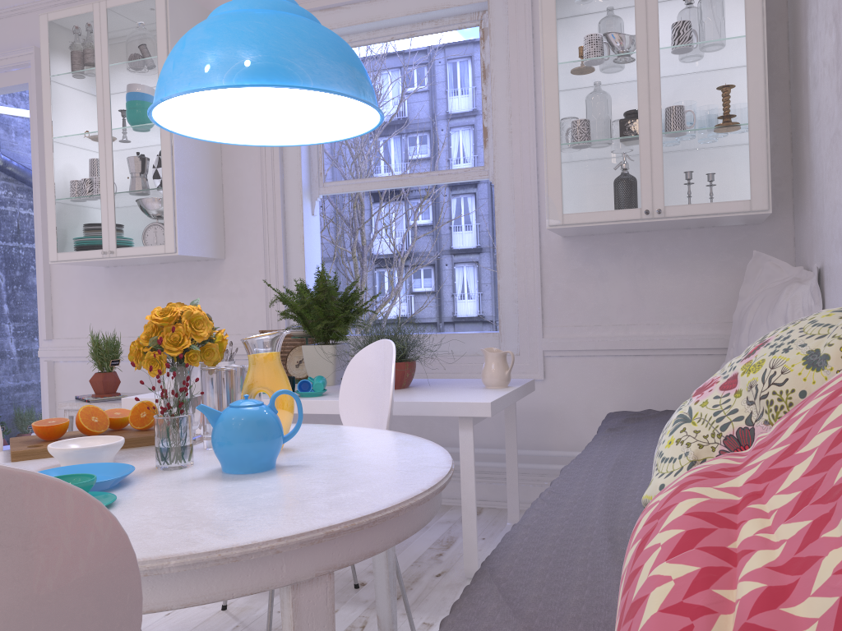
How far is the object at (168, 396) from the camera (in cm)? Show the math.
Endpoints: (149, 321), (186, 467)
True size ~ 30.5 cm
Size in the image = sqrt((186 - 149)**2 + (467 - 321)**2) = 151 px
Focal length ~ 730 px
Distance = focal length * true size / size in the image = 730 * 30.5 / 151 = 147.5 cm
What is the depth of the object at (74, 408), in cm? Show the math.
Endpoints: (36, 433), (153, 423)
True size ~ 29.1 cm
Size in the image = sqrt((153 - 36)**2 + (433 - 423)**2) = 117 px
Distance = focal length * true size / size in the image = 730 * 29.1 / 117 = 181.6 cm
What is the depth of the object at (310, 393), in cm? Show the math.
Endpoints: (296, 393), (327, 390)
True size ~ 11.4 cm
Size in the image = sqrt((327 - 296)**2 + (393 - 390)**2) = 31 px
Distance = focal length * true size / size in the image = 730 * 11.4 / 31 = 268.5 cm
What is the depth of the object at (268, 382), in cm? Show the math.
Endpoints: (274, 330), (284, 435)
True size ~ 23.3 cm
Size in the image = sqrt((284 - 274)**2 + (435 - 330)**2) = 105 px
Distance = focal length * true size / size in the image = 730 * 23.3 / 105 = 162.0 cm
